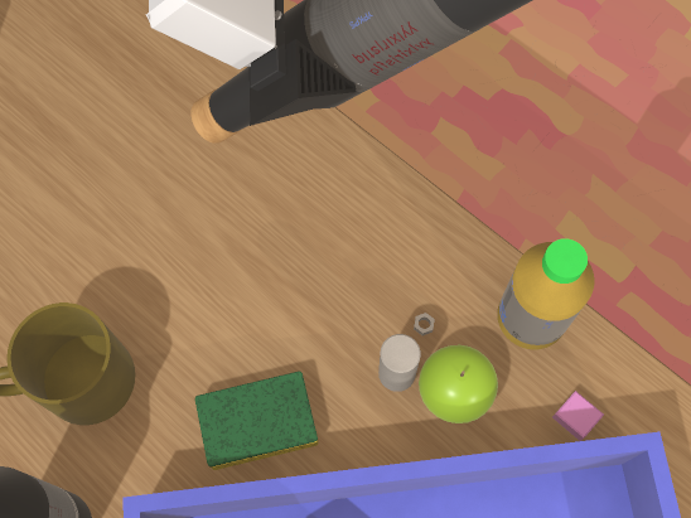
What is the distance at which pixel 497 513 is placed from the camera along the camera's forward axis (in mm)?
757

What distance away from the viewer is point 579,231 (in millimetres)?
1671

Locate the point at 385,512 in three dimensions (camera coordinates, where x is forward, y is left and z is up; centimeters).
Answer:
(75.8, -3.2, -20.3)

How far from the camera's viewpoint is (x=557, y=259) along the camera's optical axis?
685 mm

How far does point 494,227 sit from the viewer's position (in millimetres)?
1676

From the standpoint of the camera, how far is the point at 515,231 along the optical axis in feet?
5.487

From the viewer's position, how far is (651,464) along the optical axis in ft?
2.293

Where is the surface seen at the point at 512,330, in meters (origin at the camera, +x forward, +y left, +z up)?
(0.787, -0.138, -0.059)

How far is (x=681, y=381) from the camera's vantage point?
2.613ft

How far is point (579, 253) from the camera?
68.6cm

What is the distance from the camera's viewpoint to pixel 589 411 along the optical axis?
2.532 feet

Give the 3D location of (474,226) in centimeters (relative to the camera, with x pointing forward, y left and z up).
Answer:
(84.7, -11.5, 2.9)
